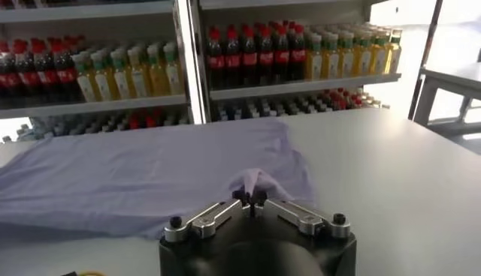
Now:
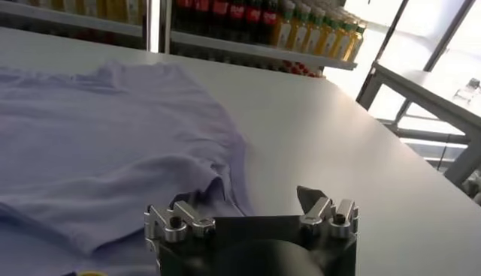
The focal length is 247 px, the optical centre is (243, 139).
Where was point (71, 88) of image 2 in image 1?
[146, 186]
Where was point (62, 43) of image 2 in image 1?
[128, 137]
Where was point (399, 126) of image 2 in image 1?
[466, 121]
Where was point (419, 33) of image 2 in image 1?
[464, 19]
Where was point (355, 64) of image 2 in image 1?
[399, 74]
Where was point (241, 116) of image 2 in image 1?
[307, 178]
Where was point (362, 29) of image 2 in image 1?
[397, 39]
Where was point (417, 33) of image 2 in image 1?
[461, 20]
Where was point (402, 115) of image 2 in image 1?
[466, 109]
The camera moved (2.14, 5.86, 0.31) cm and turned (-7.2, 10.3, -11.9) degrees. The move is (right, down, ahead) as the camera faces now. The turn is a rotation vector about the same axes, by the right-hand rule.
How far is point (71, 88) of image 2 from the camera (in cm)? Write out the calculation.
Same point in image 1: (146, 186)
Lens distortion: small
With the camera's turn undone = (146, 186) rotated by (7.2, -10.3, 11.9) degrees = (87, 130)
Parallax in y = 130 − 88 = 42 px
Pixels from centre = 130 − 139 = -9 px
Depth = (focal length × move down − pixels from centre × move ahead) / parallax = (247 × 5.86 − (-9) × 0.31) / 42 = (1447.42 − (-2.79)) / 42 = 1450.21 / 42 = 34.5 cm
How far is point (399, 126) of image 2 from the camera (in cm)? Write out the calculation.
Same point in image 1: (466, 121)
Lens distortion: small
With the camera's turn undone = (466, 121) rotated by (7.2, -10.3, 11.9) degrees = (399, 131)
Parallax in y = 131 − 126 = 5 px, too small to triangulate
Depth by eye ≈ 241.9 cm
